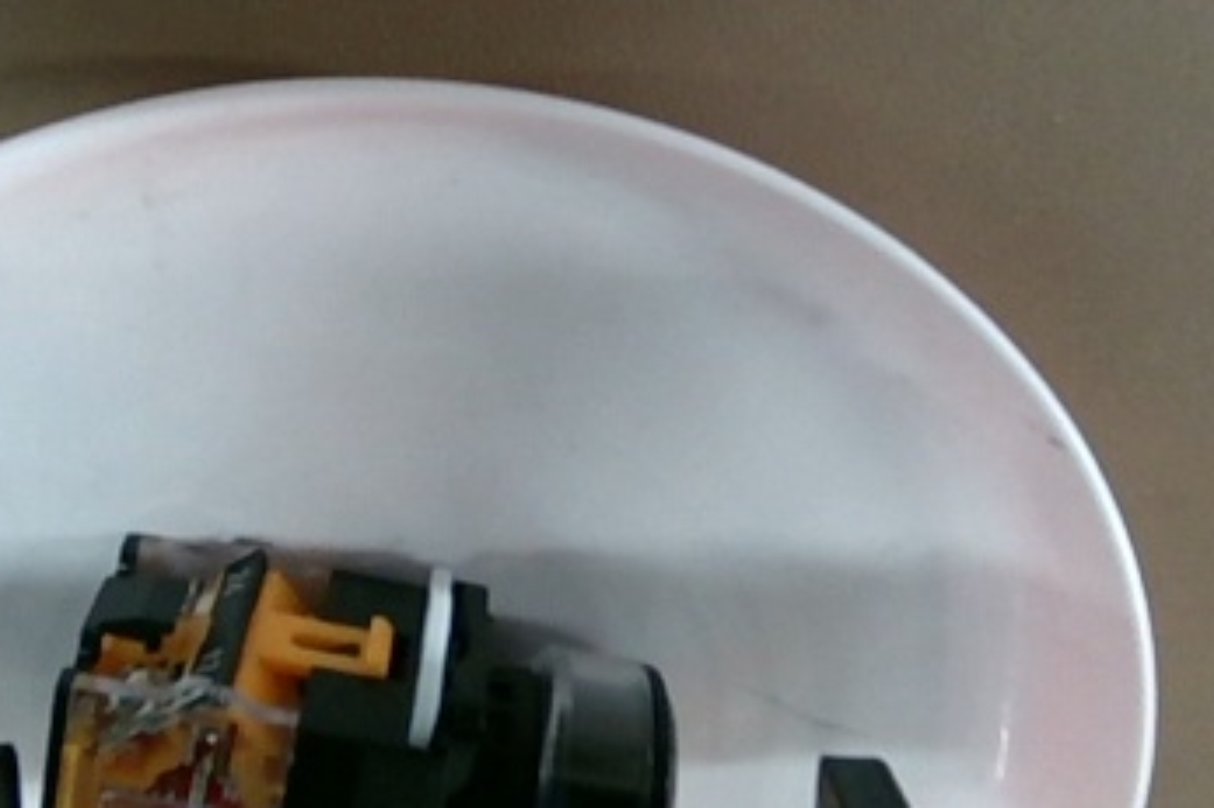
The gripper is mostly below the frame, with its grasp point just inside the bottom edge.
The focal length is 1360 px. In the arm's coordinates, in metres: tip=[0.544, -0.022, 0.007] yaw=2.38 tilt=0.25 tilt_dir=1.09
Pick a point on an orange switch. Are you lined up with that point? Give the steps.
Orange switch: pixel (355, 753)
Where the gripper would land: (430, 788)
Error right in the image ~ -0.007 m
Error up in the image ~ 0.021 m
Image right, in the arm's axes = (cos(yaw), sin(yaw)) = (cos(2.38), sin(2.38)) = (-0.724, 0.690)
Image up, in the arm's axes = (-sin(yaw), cos(yaw)) = (-0.690, -0.724)
Move = error right * image right + error up * image up = -0.007 * (-0.724, 0.690) + 0.021 * (-0.690, -0.724) = (-0.009, -0.020) m
Target = tip + move = (0.544, -0.022) + (-0.009, -0.020) = (0.535, -0.042) m
Length of the move = sqrt((-0.009)**2 + (-0.020)**2) = 0.022 m
Lined up (within 0.02 m)? 0.022 >= 0.02, so no
